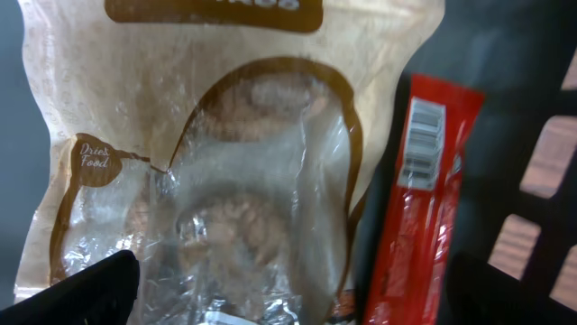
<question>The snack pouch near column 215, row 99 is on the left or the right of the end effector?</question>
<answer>Left.</answer>
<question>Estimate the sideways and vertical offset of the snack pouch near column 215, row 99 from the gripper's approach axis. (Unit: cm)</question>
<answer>2.9 centimetres to the left, 4.4 centimetres up.</answer>
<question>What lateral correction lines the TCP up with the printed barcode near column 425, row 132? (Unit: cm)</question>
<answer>5.5 centimetres to the right.</answer>
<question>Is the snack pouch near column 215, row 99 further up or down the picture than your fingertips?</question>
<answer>Up.</answer>
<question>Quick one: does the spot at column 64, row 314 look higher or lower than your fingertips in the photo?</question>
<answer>Lower.</answer>
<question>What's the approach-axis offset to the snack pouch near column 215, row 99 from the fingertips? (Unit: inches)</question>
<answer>1.7 inches.</answer>
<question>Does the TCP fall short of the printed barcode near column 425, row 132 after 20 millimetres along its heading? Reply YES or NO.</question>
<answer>YES.</answer>
